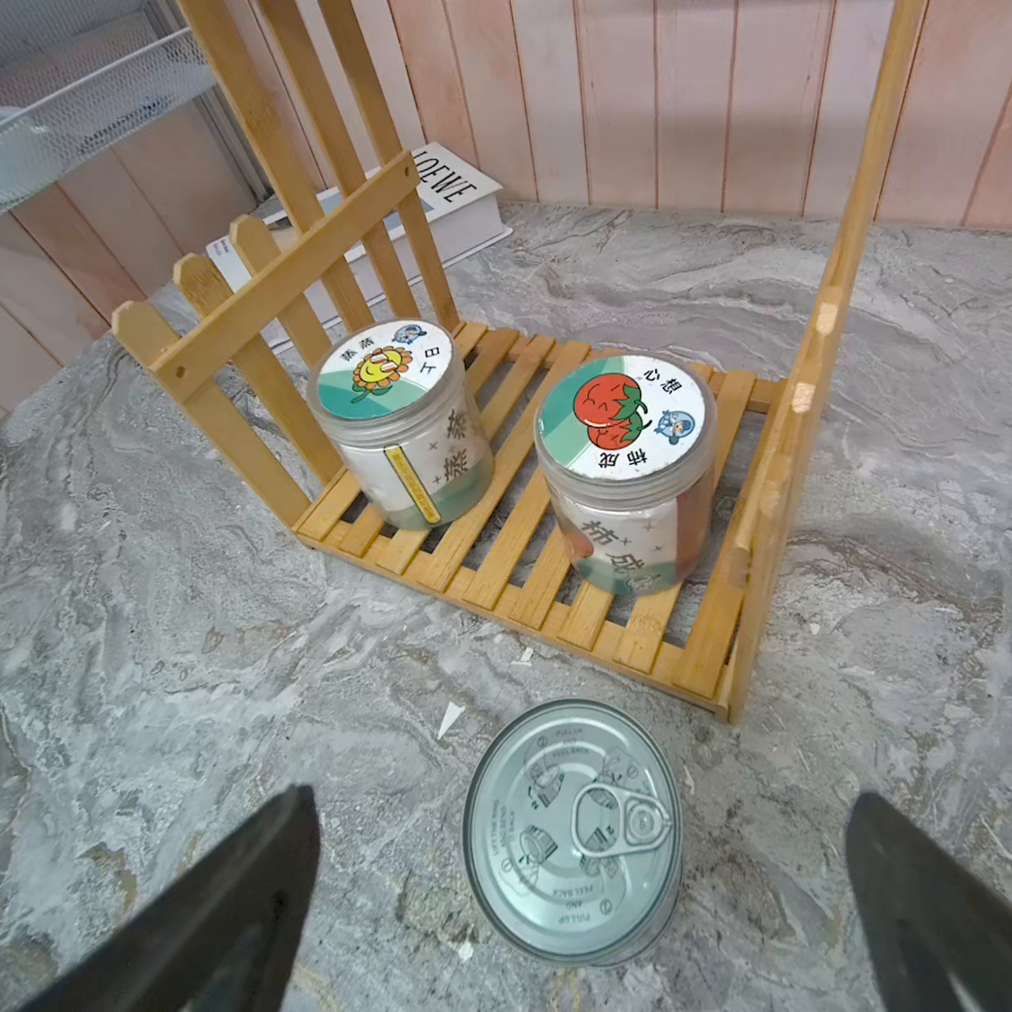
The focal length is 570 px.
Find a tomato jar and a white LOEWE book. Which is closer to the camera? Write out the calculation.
Tomato jar: pixel (626, 419), depth ≈ 25.8 cm
White LOEWE book: pixel (457, 191), depth ≈ 56.3 cm
Comparison: 25.8 < 56.3
Closer to the camera: tomato jar
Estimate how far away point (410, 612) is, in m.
0.344
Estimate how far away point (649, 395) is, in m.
0.264
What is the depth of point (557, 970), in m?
0.234
